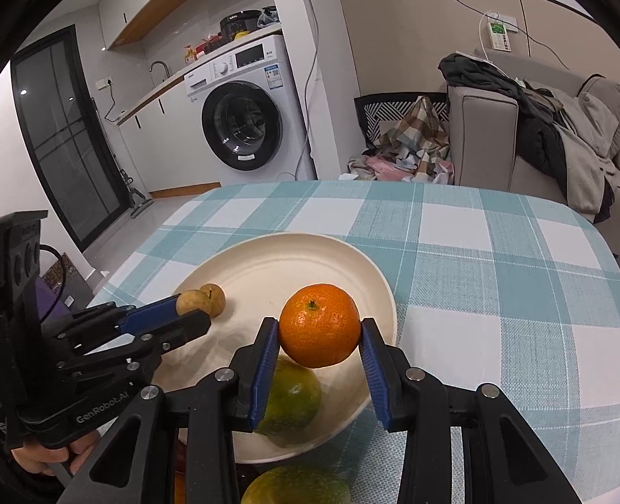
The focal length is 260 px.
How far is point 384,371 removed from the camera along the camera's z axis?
0.08 m

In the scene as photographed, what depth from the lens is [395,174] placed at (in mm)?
1131

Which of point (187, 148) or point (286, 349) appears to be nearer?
point (286, 349)

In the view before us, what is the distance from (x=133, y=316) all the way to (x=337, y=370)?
0.15 metres

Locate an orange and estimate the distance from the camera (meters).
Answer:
(319, 324), 0.104 meters

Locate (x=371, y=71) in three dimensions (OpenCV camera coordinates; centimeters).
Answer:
(33.8, -103.5, 117.5)

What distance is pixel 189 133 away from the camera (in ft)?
4.54

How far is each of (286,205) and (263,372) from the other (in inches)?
11.25

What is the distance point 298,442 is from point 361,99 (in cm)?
152.4

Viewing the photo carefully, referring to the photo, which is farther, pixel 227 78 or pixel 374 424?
pixel 227 78

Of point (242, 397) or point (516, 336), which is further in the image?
point (516, 336)

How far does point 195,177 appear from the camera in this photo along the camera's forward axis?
1.65 metres

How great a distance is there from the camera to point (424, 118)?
1123mm

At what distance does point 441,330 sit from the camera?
159 mm

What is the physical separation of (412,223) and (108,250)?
2.16 metres

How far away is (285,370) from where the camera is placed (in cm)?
11.3

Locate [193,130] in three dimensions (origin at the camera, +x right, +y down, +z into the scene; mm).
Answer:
(-730, -760, 1358)

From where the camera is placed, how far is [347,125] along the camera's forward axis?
116.8cm
